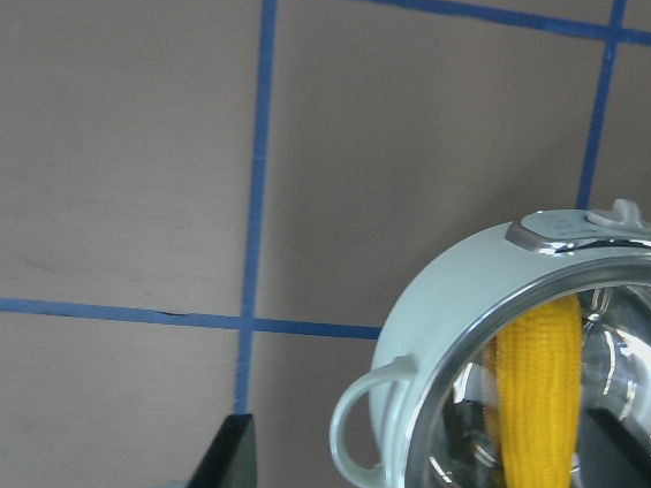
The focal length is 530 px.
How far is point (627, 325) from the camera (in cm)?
35.3
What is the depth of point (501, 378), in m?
0.32
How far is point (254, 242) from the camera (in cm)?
37.7
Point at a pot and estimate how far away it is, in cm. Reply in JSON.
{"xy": [461, 289], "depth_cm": 27.6}
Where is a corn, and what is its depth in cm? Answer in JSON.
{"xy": [542, 393], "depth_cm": 31.8}
